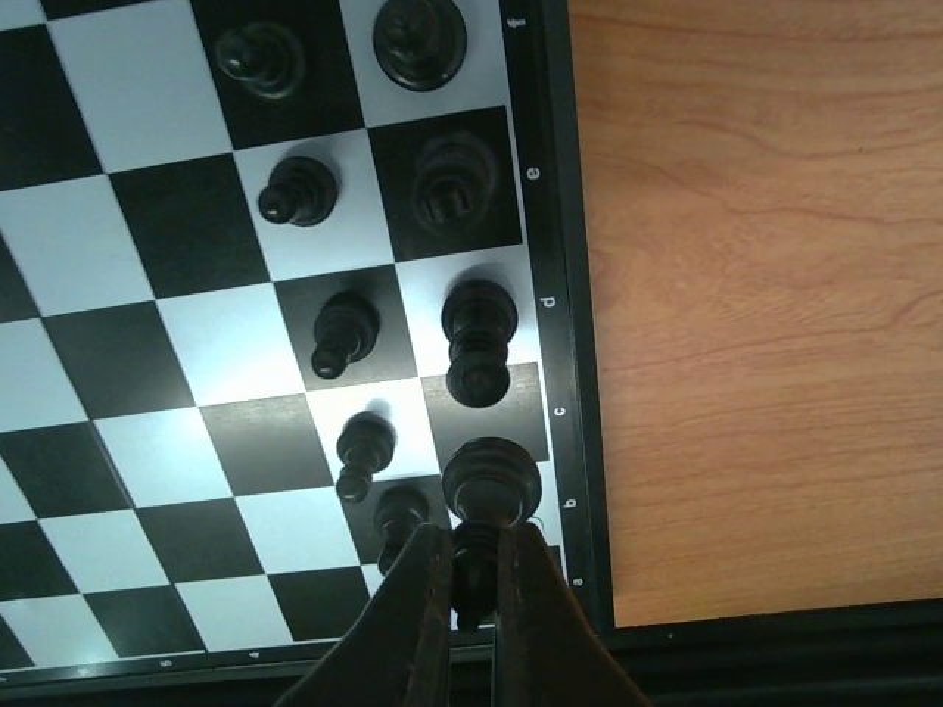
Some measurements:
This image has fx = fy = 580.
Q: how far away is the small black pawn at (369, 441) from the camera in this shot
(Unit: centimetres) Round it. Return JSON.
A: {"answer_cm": 16}
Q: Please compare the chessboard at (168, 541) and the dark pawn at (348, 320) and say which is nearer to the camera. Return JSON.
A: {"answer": "dark pawn"}
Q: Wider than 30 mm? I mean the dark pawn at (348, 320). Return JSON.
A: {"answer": false}
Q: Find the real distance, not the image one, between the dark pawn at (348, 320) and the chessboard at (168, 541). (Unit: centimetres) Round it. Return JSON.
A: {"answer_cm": 10}
